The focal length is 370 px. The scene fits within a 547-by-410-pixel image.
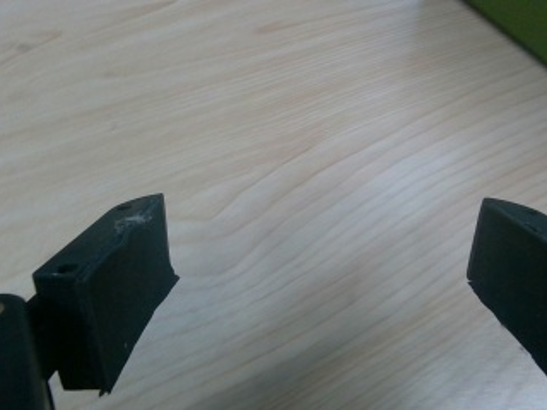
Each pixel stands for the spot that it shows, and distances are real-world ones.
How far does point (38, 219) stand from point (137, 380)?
85 millimetres

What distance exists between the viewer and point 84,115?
0.195 m

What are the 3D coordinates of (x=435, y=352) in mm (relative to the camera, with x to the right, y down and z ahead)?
(58, 53, 130)

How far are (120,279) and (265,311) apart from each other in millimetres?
83

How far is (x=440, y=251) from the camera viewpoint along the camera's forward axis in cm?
14.9

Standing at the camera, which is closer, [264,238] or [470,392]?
[470,392]

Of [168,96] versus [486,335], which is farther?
[168,96]

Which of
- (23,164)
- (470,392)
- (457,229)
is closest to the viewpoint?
(470,392)

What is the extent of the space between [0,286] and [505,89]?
254 millimetres

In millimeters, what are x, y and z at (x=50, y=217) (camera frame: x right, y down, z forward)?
(-97, 6, 165)

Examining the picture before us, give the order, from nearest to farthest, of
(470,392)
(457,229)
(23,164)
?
(470,392) → (457,229) → (23,164)

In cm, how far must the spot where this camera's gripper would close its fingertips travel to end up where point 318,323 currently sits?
4.4

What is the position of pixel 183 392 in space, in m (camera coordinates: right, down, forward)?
(-0.031, 0.064, 0.128)

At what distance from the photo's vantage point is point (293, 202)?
164 mm

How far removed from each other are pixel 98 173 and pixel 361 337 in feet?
0.448

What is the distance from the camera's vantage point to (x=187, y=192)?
0.169 m

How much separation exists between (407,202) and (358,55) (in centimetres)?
9.9

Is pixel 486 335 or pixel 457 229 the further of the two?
pixel 457 229

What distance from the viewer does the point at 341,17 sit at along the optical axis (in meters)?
0.229

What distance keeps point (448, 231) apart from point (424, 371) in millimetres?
58

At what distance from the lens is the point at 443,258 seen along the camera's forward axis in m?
0.147

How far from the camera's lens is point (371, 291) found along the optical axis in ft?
0.466

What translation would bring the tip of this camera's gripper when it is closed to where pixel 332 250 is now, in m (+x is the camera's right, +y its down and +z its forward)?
(0.011, 0.011, 0.038)

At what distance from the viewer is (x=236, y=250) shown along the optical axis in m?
0.154

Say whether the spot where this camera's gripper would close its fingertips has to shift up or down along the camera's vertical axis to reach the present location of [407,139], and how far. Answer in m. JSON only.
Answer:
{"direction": "up", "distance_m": 0.040}

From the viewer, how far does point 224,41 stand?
22.1cm

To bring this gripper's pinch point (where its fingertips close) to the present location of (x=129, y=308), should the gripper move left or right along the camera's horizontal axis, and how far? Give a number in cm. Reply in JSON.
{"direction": "left", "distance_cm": 4.0}
